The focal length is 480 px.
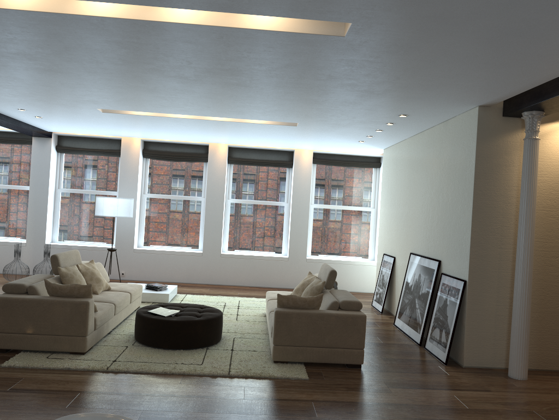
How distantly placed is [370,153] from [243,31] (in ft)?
22.8

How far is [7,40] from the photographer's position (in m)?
4.25

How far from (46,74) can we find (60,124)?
3.81 meters

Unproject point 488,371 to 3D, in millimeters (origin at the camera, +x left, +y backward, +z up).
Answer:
(-2346, -5440, -1813)

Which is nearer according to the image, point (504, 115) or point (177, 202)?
point (504, 115)

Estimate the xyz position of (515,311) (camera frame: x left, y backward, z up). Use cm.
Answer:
(-257, -527, -110)

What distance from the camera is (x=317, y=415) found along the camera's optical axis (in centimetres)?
396

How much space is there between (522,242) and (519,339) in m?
1.05

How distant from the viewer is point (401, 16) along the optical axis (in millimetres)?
3228

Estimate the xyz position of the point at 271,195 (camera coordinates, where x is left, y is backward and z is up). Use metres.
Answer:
(0.18, -10.79, 0.32)

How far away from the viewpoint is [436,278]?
6.36m

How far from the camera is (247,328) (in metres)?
6.67

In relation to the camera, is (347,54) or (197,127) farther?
(197,127)

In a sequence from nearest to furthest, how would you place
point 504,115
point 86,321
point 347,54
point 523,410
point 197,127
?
point 347,54, point 523,410, point 86,321, point 504,115, point 197,127

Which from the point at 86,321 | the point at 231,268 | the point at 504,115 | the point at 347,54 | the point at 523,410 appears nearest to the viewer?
the point at 347,54

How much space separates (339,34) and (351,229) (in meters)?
7.50

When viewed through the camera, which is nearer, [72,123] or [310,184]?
[72,123]

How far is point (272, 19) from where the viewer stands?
3633 millimetres

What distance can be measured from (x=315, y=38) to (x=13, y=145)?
904 centimetres

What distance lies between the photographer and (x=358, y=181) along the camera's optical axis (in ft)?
35.8

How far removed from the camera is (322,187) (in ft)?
35.6

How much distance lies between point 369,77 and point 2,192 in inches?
353

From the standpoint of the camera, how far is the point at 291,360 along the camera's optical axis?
5198 mm
